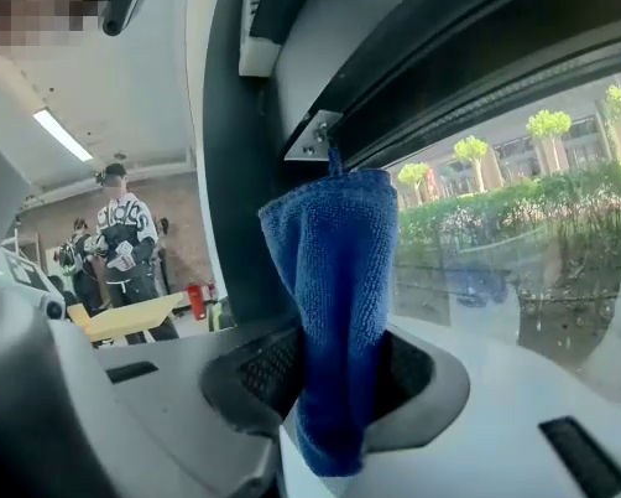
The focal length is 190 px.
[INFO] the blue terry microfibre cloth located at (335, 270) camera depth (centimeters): 8.2
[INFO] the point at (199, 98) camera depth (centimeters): 159.0
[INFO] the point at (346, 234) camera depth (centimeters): 8.1
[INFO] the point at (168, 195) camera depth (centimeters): 322.3
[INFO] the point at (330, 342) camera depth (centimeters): 8.3
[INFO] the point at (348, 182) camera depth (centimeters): 8.1
